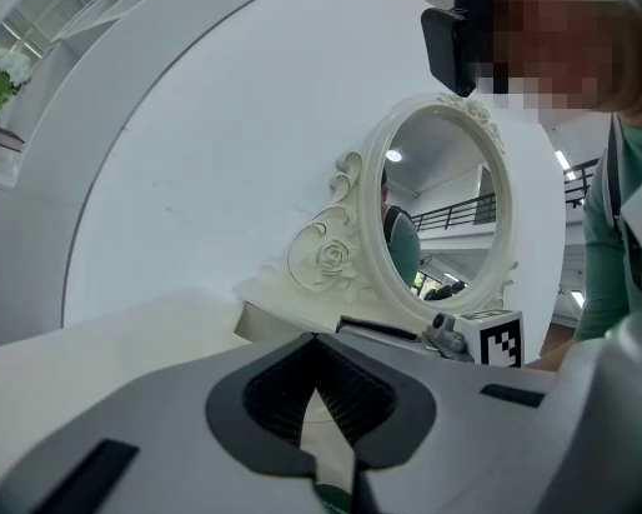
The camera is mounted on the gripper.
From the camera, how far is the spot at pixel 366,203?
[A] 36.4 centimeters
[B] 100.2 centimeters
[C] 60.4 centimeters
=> [A]
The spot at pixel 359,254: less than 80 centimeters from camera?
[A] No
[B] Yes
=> [B]
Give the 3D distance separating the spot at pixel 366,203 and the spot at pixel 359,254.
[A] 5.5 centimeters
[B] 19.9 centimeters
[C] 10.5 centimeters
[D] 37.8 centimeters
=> [C]
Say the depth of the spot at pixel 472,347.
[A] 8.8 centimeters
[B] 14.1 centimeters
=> [B]
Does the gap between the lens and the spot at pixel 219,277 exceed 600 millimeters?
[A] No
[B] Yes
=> [A]
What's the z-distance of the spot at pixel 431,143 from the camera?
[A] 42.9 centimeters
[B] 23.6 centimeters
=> [A]
